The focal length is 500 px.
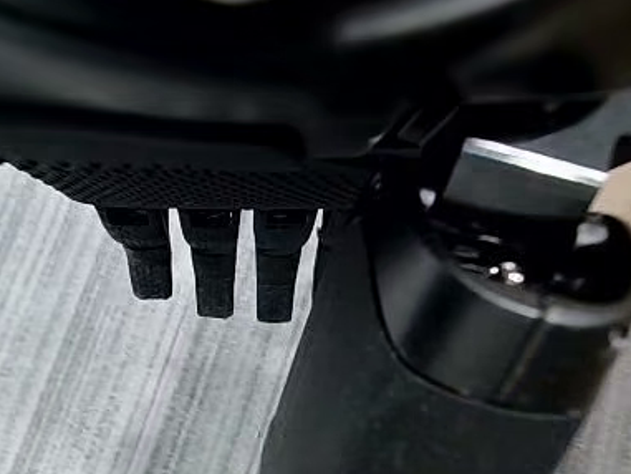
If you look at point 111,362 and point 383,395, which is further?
point 111,362

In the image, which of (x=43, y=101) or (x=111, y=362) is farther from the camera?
(x=111, y=362)

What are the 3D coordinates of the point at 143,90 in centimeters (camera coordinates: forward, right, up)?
(5.3, -1.8, 1.5)

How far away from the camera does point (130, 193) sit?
8.2cm

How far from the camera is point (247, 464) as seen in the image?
1.520 feet

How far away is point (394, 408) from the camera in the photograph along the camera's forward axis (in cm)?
6.0

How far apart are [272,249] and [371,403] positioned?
0.288 ft

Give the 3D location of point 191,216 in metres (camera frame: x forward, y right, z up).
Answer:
(0.133, -0.033, 0.005)

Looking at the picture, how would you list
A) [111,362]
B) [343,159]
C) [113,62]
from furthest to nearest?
1. [111,362]
2. [343,159]
3. [113,62]

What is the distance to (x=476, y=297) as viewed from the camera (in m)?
0.055

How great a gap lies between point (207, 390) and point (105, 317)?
13.0 cm

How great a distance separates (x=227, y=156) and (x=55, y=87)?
2.0cm

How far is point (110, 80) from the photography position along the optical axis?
0.169ft

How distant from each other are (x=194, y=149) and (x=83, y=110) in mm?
13

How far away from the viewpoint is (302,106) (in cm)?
5.5

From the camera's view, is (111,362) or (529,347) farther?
(111,362)

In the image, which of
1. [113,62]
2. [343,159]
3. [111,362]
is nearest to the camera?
[113,62]

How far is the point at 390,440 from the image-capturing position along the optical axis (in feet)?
0.200

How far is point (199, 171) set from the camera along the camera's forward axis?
7.1 centimetres

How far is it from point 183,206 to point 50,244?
1.600 feet

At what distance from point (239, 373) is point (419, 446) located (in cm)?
45.0

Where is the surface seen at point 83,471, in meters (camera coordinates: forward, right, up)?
(0.443, -0.223, -0.225)

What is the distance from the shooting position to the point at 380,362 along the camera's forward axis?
60mm
